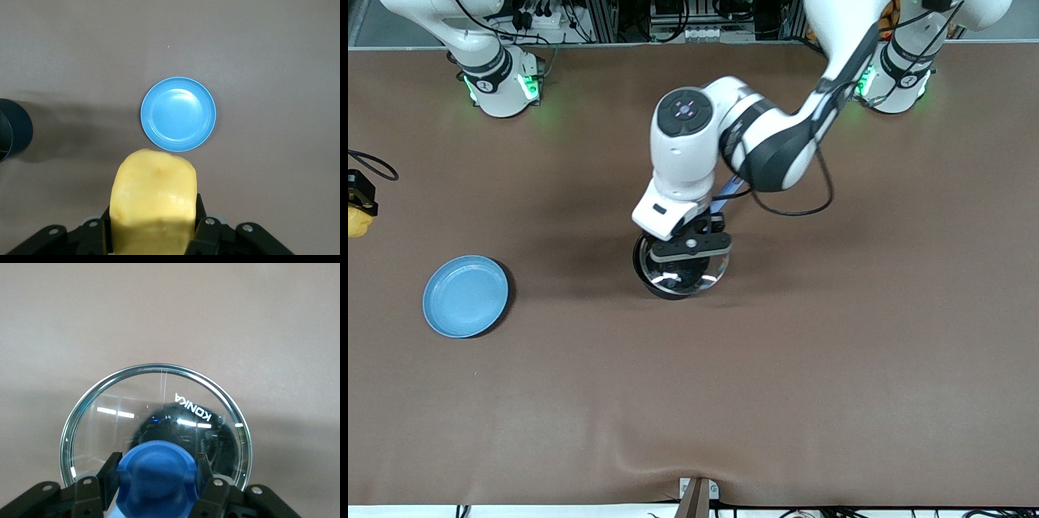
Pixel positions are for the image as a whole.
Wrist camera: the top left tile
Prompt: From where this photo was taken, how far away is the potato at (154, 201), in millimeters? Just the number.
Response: 114

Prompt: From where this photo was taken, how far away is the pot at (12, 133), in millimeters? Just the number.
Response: 479

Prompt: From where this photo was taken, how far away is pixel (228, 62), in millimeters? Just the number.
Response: 536

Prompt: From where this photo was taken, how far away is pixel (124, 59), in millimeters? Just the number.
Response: 536

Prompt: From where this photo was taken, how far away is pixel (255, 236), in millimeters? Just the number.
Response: 99

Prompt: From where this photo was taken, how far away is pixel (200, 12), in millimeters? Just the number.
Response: 514

